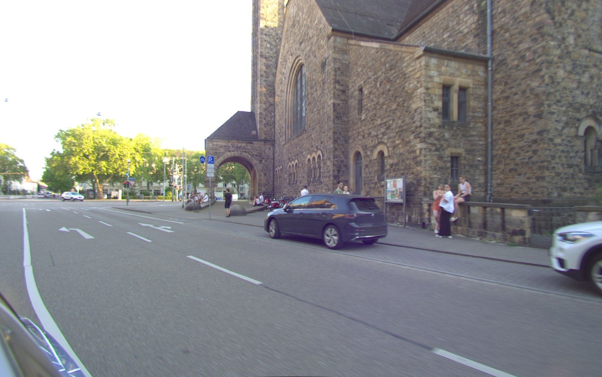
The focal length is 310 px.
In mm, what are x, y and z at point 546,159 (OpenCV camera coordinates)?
(8632, -927, 10817)

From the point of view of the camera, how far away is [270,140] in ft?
110

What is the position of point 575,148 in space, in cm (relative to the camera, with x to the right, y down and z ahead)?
(997, -135, 1116)

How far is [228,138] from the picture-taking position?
3263 cm

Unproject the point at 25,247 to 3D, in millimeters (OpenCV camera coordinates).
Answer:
(-7470, 1600, 8637)

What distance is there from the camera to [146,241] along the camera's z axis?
9.68m

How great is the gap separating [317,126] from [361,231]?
13900mm

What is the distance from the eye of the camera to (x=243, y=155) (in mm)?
32731

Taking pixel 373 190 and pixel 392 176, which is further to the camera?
pixel 373 190

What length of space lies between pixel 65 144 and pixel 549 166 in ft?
278

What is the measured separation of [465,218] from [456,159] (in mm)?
3704

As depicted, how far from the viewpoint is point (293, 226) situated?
31.0ft

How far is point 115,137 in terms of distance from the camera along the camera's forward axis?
3078 inches

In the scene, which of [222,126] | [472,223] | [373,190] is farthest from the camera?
[222,126]

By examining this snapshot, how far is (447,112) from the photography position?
12813 mm

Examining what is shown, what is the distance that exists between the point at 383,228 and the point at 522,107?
7961mm

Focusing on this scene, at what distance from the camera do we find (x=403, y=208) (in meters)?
13.2

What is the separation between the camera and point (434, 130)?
12.3 meters

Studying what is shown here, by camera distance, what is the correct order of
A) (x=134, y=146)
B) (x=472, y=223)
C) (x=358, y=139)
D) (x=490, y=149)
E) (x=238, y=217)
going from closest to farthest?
(x=472, y=223) → (x=490, y=149) → (x=358, y=139) → (x=238, y=217) → (x=134, y=146)

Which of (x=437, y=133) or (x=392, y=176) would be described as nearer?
(x=437, y=133)

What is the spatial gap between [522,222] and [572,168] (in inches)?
200

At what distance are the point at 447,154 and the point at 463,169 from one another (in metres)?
0.98

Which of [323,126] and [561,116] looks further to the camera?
[323,126]
